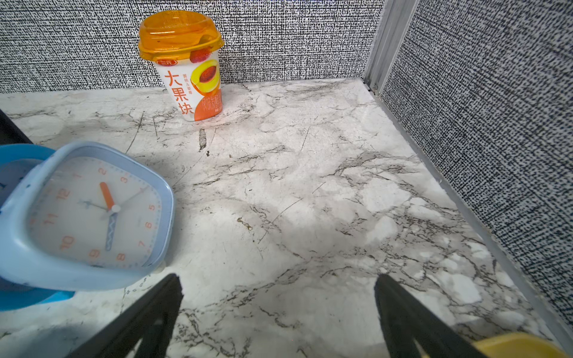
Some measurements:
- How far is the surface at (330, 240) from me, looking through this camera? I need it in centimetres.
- roughly 19.4 centimetres
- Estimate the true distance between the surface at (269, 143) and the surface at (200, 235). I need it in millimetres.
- roughly 142 millimetres
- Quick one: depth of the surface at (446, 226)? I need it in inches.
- roughly 8.1 inches
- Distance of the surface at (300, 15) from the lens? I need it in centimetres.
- roughly 32.5 centimetres
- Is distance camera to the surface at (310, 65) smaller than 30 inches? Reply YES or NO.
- YES
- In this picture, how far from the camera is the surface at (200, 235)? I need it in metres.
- roughly 0.193 metres
